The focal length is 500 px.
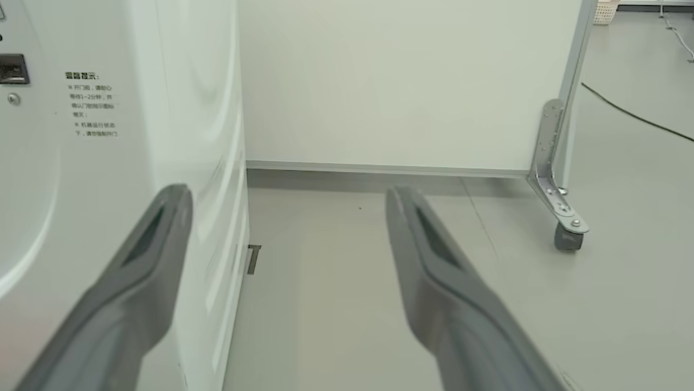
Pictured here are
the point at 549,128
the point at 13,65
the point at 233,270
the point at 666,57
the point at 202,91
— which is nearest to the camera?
the point at 13,65

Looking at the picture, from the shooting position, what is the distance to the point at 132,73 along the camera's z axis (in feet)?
0.94

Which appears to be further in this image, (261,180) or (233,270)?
(261,180)

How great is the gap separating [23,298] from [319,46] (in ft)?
2.20

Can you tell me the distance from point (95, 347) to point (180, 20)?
355 mm

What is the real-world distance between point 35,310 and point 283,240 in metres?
0.56

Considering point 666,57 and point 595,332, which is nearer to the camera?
point 595,332

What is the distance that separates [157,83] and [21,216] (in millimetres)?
158

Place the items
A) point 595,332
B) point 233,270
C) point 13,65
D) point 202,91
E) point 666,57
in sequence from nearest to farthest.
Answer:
point 13,65
point 202,91
point 233,270
point 595,332
point 666,57

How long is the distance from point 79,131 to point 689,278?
3.288ft

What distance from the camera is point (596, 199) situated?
45.52 inches

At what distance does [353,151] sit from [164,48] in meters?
0.72

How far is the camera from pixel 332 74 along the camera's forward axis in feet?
3.05

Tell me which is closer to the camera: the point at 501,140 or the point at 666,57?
the point at 501,140

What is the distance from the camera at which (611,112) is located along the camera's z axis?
1.62m

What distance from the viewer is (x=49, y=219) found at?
0.34m

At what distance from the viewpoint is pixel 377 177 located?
3.810 feet

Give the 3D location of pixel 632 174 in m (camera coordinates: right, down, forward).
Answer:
(0.667, -0.052, 1.269)

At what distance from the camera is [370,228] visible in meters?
0.99

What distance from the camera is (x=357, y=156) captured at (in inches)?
40.82

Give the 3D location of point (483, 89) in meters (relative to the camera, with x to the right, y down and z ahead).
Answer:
(0.253, -0.200, 0.965)

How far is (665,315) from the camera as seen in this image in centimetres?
85.2

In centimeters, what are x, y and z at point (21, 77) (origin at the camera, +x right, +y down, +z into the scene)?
(-21.6, -7.8, 29.6)
